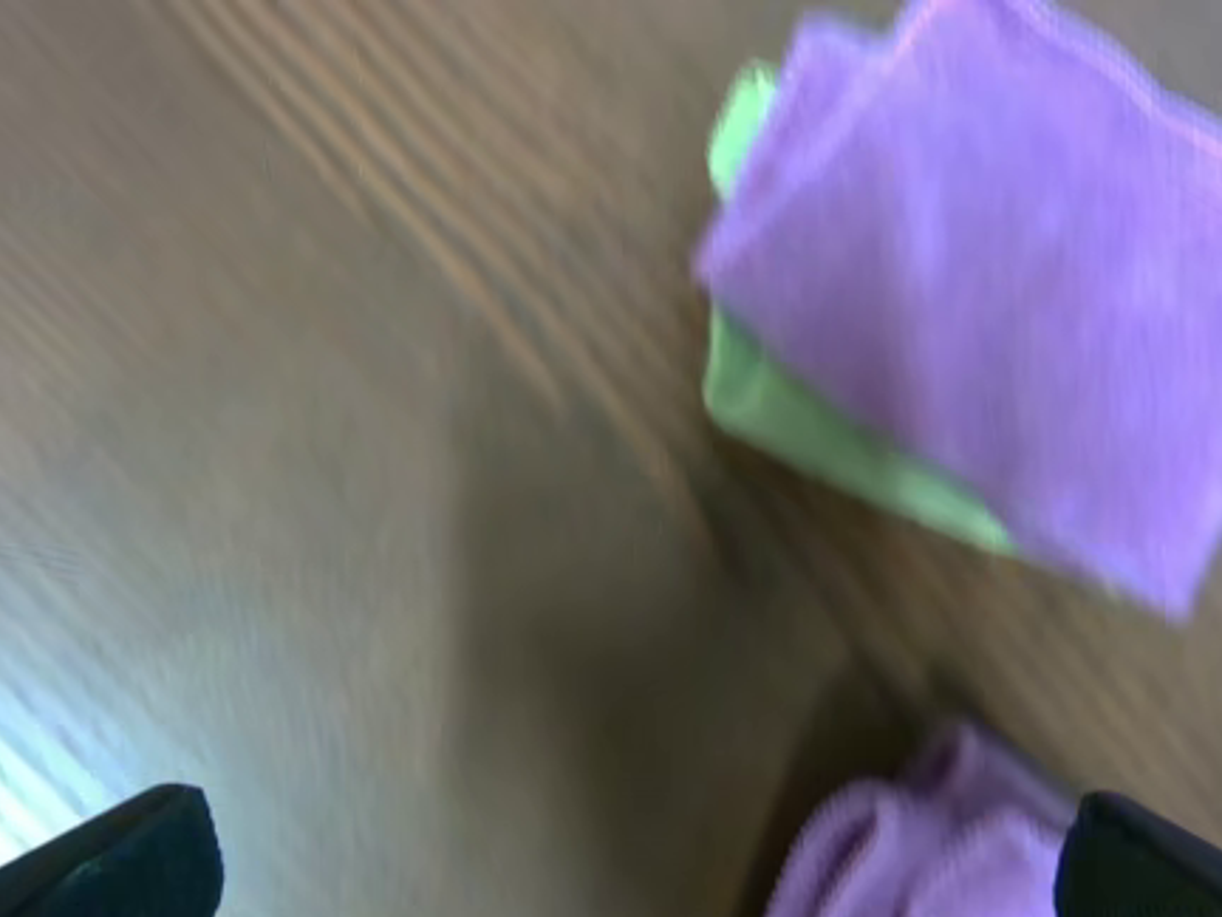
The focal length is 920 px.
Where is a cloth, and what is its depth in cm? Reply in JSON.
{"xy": [1039, 267], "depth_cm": 24.8}
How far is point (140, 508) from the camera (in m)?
0.228
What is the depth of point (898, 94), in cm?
24.5
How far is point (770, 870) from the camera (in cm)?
26.0
